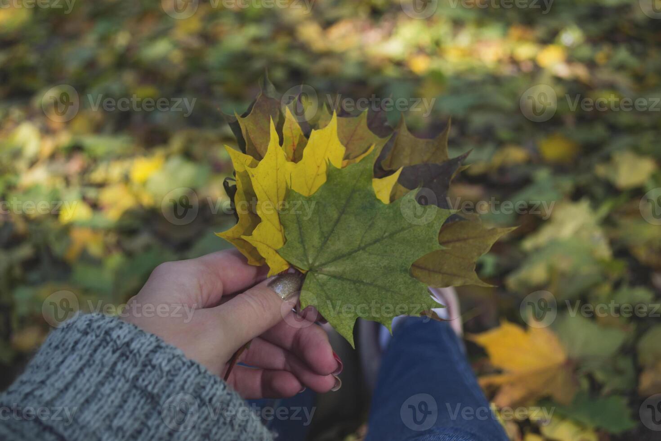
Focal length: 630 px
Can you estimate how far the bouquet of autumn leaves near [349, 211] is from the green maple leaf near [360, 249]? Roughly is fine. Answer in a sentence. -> The bouquet of autumn leaves near [349, 211] lies at a distance from the green maple leaf near [360, 249] of about 22 mm.
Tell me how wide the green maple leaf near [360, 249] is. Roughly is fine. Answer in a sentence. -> In reality, the green maple leaf near [360, 249] is 82 mm wide.
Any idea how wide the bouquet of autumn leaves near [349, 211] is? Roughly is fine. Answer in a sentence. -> The true width of the bouquet of autumn leaves near [349, 211] is 156 mm.
